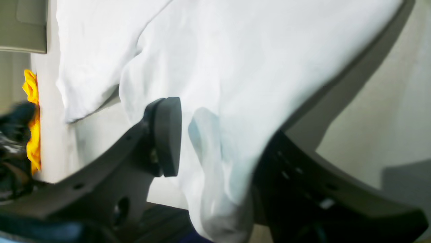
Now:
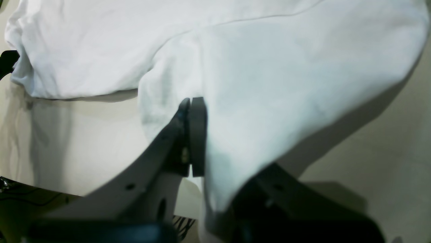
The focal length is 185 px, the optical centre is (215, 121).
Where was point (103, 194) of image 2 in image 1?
on the gripper
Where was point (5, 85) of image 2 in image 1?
[61, 112]
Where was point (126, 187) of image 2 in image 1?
on the gripper
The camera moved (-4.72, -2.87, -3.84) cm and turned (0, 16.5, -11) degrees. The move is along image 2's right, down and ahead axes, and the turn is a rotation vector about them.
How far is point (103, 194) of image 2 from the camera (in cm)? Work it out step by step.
Match in image 1: it moves with the camera, so can't triangulate
Depth ~ 5.5 cm
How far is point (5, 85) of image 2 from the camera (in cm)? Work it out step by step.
Match in image 1: (61, 112)
Lens distortion: too large to triangulate
Depth ~ 33.5 cm
